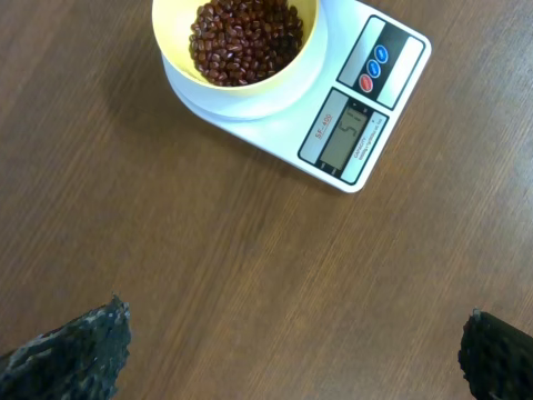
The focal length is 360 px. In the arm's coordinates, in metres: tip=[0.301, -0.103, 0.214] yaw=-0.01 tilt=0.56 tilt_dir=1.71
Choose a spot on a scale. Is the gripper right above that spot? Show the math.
Scale: pixel (321, 121)
Spot straight below the gripper: (325, 264)
Error right in the picture: about -0.003 m
Error up in the picture: about 0.121 m
Picture right, in the arm's axes = (cos(yaw), sin(yaw)) = (cos(-0.01), sin(-0.01)) = (1.000, -0.010)
Picture up, in the arm's axes = (-sin(yaw), cos(yaw)) = (0.010, 1.000)
Move = error right * picture right + error up * picture up = -0.003 * (1.000, -0.010) + 0.121 * (0.010, 1.000) = (-0.002, 0.121) m
Goal = tip + move = (0.301, -0.103) + (-0.002, 0.121) = (0.299, 0.018) m
Distance to move = sqrt((-0.002)^2 + 0.121^2) = 0.121 m
Lined up (within 0.02 m)? 0.121 >= 0.02, so no
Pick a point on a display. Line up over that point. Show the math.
Display: pixel (351, 123)
Spot straight below the gripper: (325, 264)
Error right in the picture: about 0.023 m
Error up in the picture: about 0.119 m
Picture right, in the arm's axes = (cos(yaw), sin(yaw)) = (cos(-0.01), sin(-0.01)) = (1.000, -0.010)
Picture up, in the arm's axes = (-sin(yaw), cos(yaw)) = (0.010, 1.000)
Move = error right * picture right + error up * picture up = 0.023 * (1.000, -0.010) + 0.119 * (0.010, 1.000) = (0.024, 0.119) m
Goal = tip + move = (0.301, -0.103) + (0.024, 0.119) = (0.325, 0.016) m
Distance to move = sqrt(0.024^2 + 0.119^2) = 0.121 m
Lined up before moving (within 0.02 m)? 0.121 >= 0.02, so no
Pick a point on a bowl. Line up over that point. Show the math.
Bowl: pixel (176, 28)
Spot straight below the gripper: (325, 264)
Error right in the picture: about -0.113 m
Error up in the picture: about 0.183 m
Picture right, in the arm's axes = (cos(yaw), sin(yaw)) = (cos(-0.01), sin(-0.01)) = (1.000, -0.010)
Picture up, in the arm's axes = (-sin(yaw), cos(yaw)) = (0.010, 1.000)
Move = error right * picture right + error up * picture up = -0.113 * (1.000, -0.010) + 0.183 * (0.010, 1.000) = (-0.111, 0.184) m
Goal = tip + move = (0.301, -0.103) + (-0.111, 0.184) = (0.190, 0.081) m
Distance to move = sqrt((-0.111)^2 + 0.184^2) = 0.215 m
Lined up before moving (within 0.02 m)? 0.215 >= 0.02, so no
